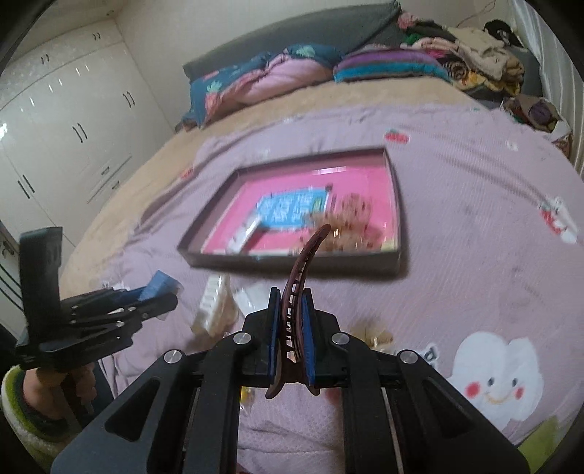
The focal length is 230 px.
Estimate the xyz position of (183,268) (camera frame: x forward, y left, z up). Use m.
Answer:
(0.331, 0.172, -0.047)

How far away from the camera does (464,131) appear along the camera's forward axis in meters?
0.339

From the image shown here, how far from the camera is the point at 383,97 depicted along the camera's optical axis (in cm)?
62.5

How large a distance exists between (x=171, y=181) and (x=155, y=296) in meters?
0.651

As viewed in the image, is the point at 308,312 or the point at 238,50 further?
the point at 238,50

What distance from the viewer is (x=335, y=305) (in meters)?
0.215

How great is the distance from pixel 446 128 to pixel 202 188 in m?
0.588

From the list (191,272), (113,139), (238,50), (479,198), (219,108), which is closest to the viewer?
(479,198)

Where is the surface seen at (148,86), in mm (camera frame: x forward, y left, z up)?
(1935, 1828, 1972)

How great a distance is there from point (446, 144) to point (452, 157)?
0.056 metres

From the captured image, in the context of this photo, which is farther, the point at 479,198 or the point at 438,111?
the point at 438,111

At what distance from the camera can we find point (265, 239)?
1.030ft

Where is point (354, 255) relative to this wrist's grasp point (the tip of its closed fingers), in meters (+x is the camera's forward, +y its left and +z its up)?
(0.077, -0.060, 0.022)

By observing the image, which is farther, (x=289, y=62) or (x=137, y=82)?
(x=137, y=82)

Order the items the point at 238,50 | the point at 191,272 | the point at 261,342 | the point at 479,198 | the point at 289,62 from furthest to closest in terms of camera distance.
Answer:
1. the point at 238,50
2. the point at 289,62
3. the point at 191,272
4. the point at 479,198
5. the point at 261,342

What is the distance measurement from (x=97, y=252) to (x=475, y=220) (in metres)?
0.983

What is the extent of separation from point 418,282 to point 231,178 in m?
0.382

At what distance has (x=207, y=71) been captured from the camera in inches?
65.33

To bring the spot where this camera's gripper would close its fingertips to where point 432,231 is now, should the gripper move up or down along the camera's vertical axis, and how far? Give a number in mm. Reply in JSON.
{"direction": "up", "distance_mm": 46}

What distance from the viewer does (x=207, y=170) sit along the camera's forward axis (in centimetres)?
56.0

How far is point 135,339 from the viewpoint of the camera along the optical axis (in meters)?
0.273

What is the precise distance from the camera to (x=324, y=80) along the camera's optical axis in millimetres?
1073

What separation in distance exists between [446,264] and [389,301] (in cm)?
7.7

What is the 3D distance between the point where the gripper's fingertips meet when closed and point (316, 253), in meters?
0.095

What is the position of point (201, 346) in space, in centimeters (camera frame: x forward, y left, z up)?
(23.1, 10.6, -12.7)

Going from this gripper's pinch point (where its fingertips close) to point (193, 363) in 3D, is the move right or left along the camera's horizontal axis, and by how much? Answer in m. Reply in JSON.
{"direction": "left", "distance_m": 0.034}

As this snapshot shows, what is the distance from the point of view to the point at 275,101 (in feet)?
3.401
